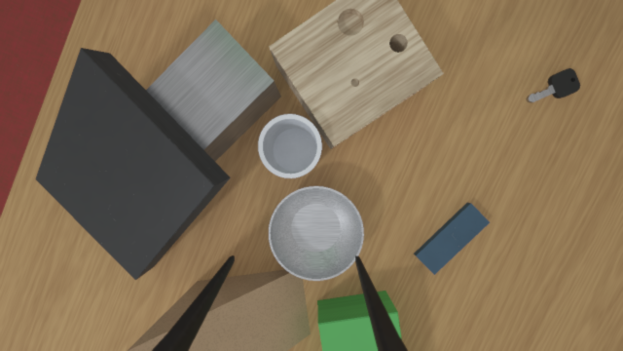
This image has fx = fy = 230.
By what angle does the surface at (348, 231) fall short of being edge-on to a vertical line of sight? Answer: Roughly 52 deg.
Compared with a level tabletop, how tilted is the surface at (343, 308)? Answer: Roughly 90 deg.
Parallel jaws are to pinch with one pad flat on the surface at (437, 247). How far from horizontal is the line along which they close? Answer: Roughly 90 deg.
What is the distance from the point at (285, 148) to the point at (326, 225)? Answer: Roughly 8 cm.
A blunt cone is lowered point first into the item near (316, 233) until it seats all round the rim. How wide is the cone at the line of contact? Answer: Roughly 8 cm.
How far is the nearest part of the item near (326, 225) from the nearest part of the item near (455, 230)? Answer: Roughly 6 cm.
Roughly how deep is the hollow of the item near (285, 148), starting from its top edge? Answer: Roughly 4 cm.
